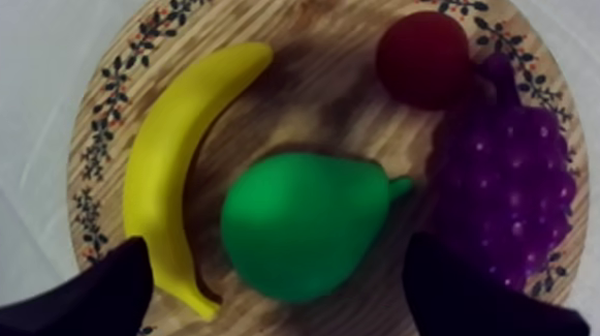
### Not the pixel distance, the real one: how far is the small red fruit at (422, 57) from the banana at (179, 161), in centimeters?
12.4 centimeters

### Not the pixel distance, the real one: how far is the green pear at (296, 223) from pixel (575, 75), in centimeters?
18.3 centimeters

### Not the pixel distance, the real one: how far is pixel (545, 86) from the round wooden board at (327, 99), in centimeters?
12.1 centimeters

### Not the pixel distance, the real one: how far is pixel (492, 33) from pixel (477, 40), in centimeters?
1.0 centimeters

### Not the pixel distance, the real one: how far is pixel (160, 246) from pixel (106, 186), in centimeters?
6.3 centimeters

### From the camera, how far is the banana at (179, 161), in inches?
7.5 inches

